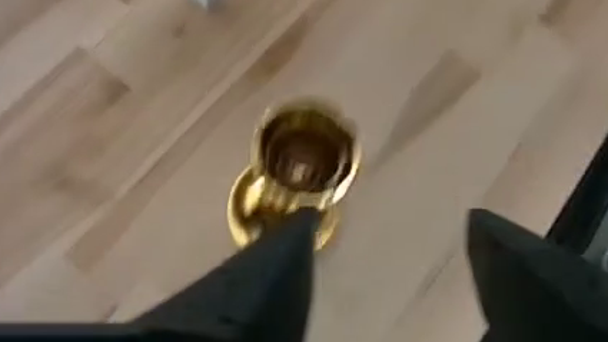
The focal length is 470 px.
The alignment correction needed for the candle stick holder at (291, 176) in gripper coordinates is 1.8 in to the left and 2.3 in down.
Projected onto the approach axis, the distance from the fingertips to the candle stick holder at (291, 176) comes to 6.6 in.
